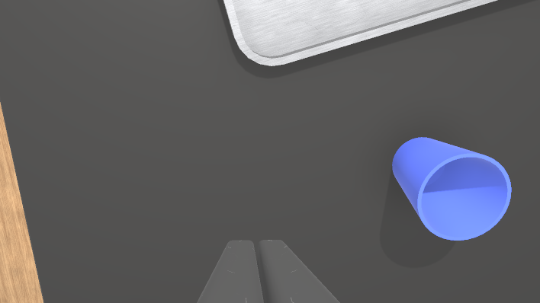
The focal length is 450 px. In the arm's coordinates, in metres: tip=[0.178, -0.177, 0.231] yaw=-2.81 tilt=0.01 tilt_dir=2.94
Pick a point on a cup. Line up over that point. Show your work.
Cup: at (452, 188)
Where the gripper would land: (222, 77)
Error right in the picture ~ 0.205 m
Error up in the picture ~ -0.097 m
Picture right, in the arm's axes = (cos(yaw), sin(yaw)) = (cos(-2.81), sin(-2.81)) = (-0.946, -0.326)
Picture up, in the arm's axes = (-sin(yaw), cos(yaw)) = (0.326, -0.946)
Move = error right * picture right + error up * picture up = 0.205 * (-0.946, -0.326) + (-0.097) * (0.326, -0.946) = (-0.226, 0.025) m
Goal = tip + move = (0.178, -0.177) + (-0.226, 0.025) = (-0.048, -0.152) m
Length of the move = sqrt((-0.226)**2 + 0.025**2) = 0.227 m
Lined up before the move (within 0.02 m)? 0.227 >= 0.02, so no
